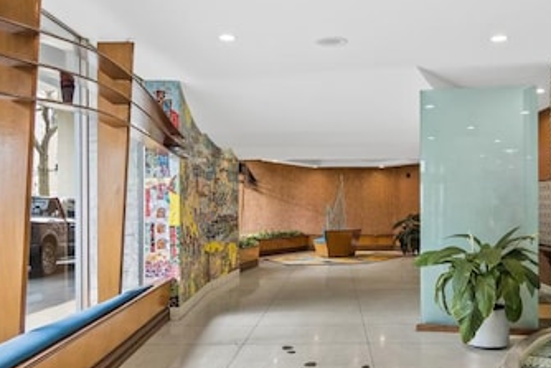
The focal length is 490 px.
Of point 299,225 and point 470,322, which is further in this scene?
point 299,225

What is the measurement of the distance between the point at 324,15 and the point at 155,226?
361 cm

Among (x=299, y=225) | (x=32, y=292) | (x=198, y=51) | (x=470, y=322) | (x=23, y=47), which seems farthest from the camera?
(x=299, y=225)

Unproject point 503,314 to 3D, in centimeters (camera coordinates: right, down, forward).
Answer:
(234, 133, 465)

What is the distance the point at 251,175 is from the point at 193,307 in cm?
1015

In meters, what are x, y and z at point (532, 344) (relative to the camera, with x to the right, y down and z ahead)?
(2.57, 1.60, 4.51)

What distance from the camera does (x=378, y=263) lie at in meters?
12.9

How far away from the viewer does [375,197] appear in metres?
17.7

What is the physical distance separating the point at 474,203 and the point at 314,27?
281 cm

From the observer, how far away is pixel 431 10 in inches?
161

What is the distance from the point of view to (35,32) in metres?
3.41

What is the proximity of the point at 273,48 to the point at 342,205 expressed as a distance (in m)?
12.7

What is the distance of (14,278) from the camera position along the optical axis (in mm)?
3609

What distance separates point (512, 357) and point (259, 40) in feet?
12.7

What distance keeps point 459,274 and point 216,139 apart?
5850 millimetres

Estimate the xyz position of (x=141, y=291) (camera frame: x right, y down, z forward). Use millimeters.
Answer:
(-1458, 1213, 5694)

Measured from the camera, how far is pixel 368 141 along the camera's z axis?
1004 cm

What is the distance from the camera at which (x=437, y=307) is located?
564 cm

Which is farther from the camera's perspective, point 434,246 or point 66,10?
point 434,246

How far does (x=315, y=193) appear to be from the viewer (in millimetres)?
17783

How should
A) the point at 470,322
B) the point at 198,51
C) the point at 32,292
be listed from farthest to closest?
the point at 32,292 > the point at 198,51 > the point at 470,322

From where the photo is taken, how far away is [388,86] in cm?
647

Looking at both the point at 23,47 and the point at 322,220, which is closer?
the point at 23,47
